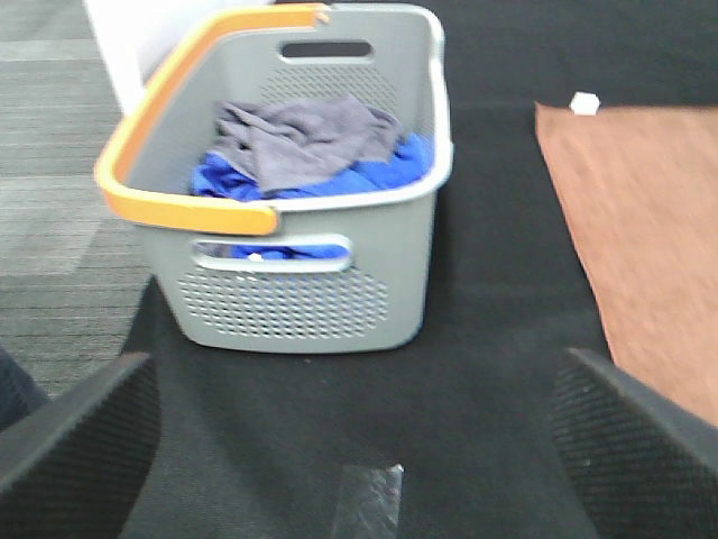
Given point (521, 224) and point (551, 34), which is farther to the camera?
point (551, 34)

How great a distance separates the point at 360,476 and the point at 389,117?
1.431 ft

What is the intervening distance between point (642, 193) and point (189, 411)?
0.550 meters

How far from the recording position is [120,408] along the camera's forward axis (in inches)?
3.98

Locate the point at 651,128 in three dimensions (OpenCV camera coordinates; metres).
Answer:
(0.398, -0.157, 0.755)

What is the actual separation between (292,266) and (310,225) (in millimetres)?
46

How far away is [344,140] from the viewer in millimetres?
660

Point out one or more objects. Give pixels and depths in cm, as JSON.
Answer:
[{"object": "grey cloth", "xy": [302, 134], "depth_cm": 68.4}, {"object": "orange handle", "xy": [136, 126], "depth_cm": 46.4}]

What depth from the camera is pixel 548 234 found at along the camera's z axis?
61.4 centimetres

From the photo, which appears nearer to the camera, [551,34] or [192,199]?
[192,199]

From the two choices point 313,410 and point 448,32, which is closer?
point 313,410

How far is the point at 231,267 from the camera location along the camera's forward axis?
0.418 meters

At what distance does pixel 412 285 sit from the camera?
454 mm

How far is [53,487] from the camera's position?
3.18 inches

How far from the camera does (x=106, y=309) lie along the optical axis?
1.618 metres

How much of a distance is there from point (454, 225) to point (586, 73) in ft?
1.400

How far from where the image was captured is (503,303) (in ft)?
1.788

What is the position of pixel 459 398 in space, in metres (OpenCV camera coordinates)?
(0.087, 0.130, 0.471)
